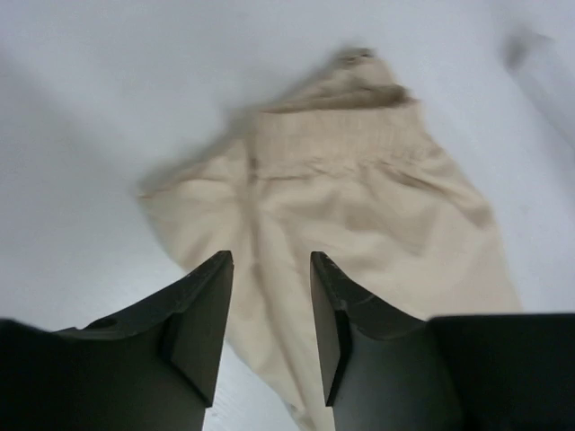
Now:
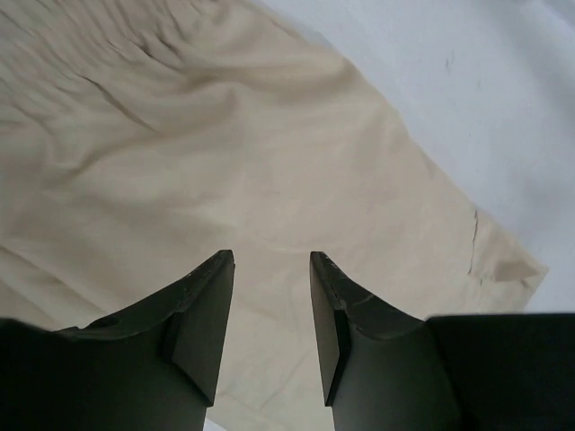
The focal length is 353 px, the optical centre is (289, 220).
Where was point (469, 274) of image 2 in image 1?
hidden
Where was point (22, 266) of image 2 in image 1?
hidden
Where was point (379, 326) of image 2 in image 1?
on the gripper
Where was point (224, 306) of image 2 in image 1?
on the gripper
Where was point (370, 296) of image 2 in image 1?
on the gripper
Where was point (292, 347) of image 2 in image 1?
hidden
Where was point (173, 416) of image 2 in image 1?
on the gripper
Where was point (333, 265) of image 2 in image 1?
on the gripper
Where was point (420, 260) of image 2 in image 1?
hidden
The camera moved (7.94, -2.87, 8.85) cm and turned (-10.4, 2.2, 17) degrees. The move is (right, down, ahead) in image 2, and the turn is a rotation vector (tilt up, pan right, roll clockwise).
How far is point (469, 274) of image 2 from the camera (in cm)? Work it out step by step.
In image 1: hidden, so can't triangulate
Estimated depth ≈ 35.6 cm
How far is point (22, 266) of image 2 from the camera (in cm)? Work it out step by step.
In image 1: hidden, so can't triangulate
Estimated depth ≈ 18.7 cm
